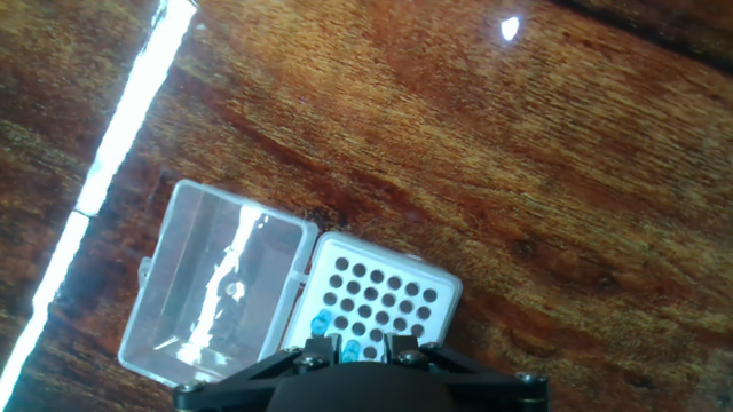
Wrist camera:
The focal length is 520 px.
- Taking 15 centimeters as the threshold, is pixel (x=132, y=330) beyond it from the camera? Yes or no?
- yes
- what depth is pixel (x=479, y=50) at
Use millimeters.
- about 345 millimeters
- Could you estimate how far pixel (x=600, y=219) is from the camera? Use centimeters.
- about 34.4 centimeters
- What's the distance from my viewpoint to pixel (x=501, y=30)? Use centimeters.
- about 34.4 centimeters
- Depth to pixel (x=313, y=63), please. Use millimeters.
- about 349 millimeters
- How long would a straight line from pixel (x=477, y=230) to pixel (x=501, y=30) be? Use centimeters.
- about 13.4 centimeters
